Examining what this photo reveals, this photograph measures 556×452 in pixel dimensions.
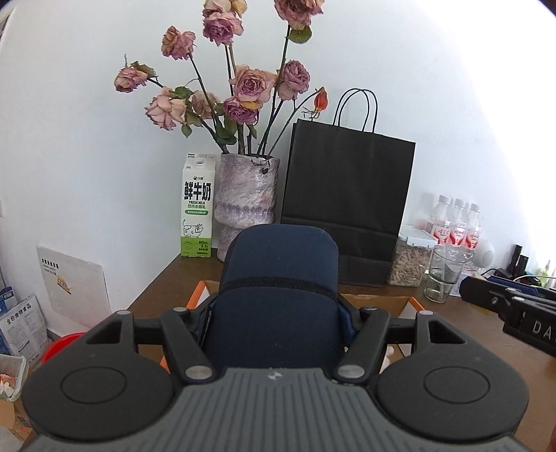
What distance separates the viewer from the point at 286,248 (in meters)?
0.145

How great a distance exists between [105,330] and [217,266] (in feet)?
1.628

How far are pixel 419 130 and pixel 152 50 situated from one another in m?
0.746

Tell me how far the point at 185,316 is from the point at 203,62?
0.651 metres

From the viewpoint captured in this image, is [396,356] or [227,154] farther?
[227,154]

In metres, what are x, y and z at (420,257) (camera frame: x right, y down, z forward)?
(0.338, 0.059, 0.538)

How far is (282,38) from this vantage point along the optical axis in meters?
0.507

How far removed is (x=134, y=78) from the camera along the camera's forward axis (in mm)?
383

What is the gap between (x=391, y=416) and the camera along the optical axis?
0.042 meters

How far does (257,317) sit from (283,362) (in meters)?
0.023

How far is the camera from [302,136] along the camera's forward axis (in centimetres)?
49.3

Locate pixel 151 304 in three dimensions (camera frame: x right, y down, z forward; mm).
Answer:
(-211, 122, 394)

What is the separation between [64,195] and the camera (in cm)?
67.4

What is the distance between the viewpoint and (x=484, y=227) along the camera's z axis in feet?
1.999

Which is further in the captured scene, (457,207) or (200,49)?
(457,207)

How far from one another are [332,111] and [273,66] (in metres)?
0.179

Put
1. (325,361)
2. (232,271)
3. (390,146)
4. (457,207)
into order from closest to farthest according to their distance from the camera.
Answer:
(325,361) < (232,271) < (390,146) < (457,207)

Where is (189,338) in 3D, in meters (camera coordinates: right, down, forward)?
(-0.028, 0.035, 0.076)

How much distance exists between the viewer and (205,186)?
0.544m

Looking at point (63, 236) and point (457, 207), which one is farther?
point (63, 236)

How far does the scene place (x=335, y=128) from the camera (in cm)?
49.0

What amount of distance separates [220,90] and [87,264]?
0.735 m

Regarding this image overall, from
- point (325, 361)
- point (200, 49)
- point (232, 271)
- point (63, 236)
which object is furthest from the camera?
point (63, 236)
